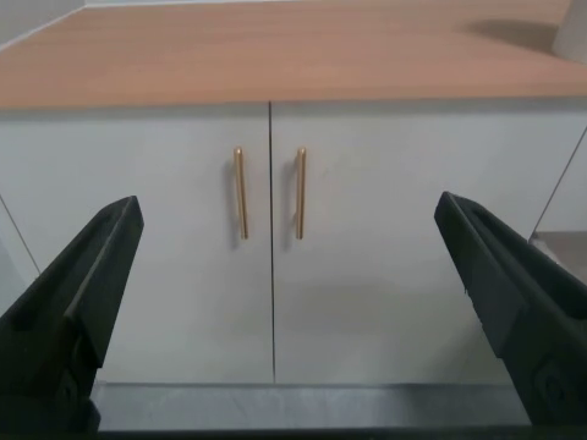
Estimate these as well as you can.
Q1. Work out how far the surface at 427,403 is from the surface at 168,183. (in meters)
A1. 0.801

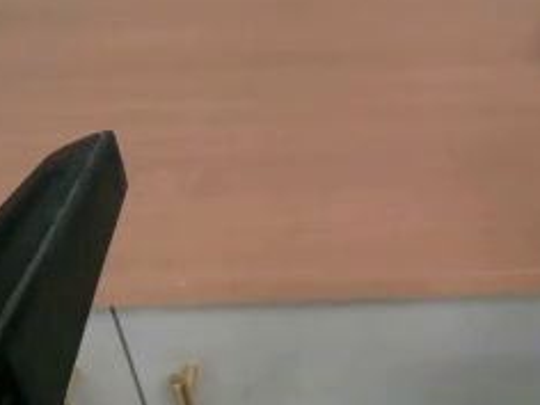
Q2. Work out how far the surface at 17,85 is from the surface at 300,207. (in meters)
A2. 0.267

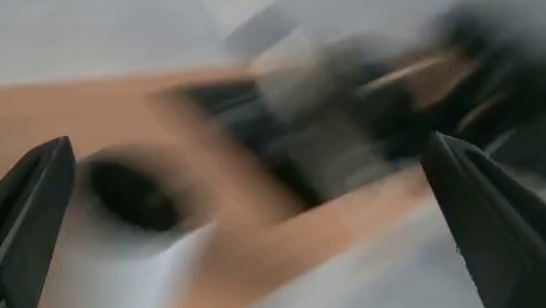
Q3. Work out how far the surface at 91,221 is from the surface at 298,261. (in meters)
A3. 0.456

